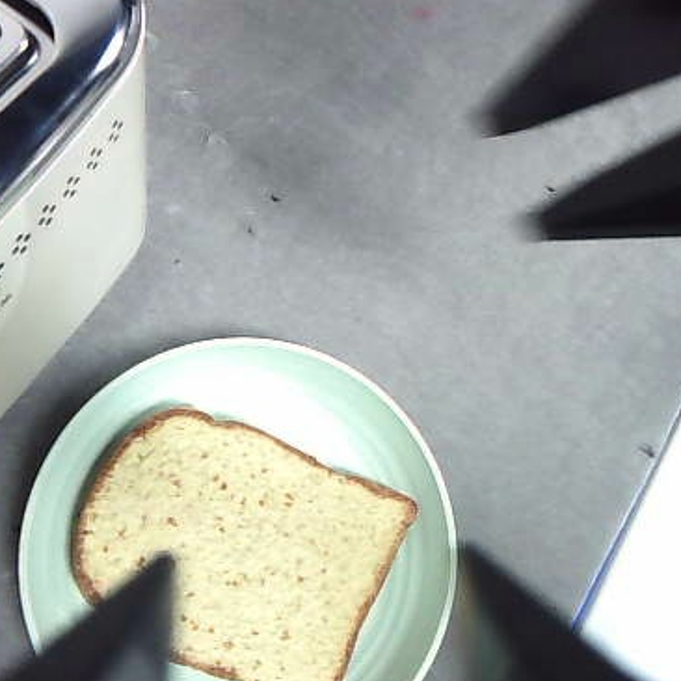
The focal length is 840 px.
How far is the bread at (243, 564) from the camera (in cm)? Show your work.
True size ≈ 13.8 cm
Edge pixels: (87, 494), (364, 618)
Size in pixels = √((364 − 87)² + (618 − 494)²) = 303 px
Depth = focal length × true size / size in pixels = 840 × 13.8 / 303 = 38.3 cm
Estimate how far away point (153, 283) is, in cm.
44.5
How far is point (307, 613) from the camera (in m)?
0.381
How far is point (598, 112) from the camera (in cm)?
53.2
